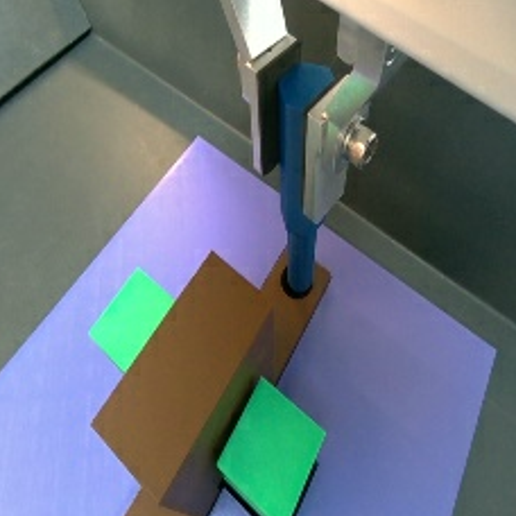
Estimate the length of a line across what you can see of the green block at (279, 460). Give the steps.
Physical span ~ 3.0 cm
Edges: (232, 436), (309, 476)
Apparent span = sqrt((309 - 232)**2 + (476 - 436)**2) = 87 px
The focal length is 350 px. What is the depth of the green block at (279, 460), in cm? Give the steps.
Depth = focal length * physical span / apparent span = 350 * 3.0 / 87 = 12.1 cm
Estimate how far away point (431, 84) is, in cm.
23.6
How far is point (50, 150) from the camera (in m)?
0.335
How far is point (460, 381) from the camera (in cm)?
19.7
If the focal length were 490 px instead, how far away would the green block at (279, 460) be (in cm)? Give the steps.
Depth = focal length * physical span / apparent span = 490 * 3.0 / 87 = 16.9 cm
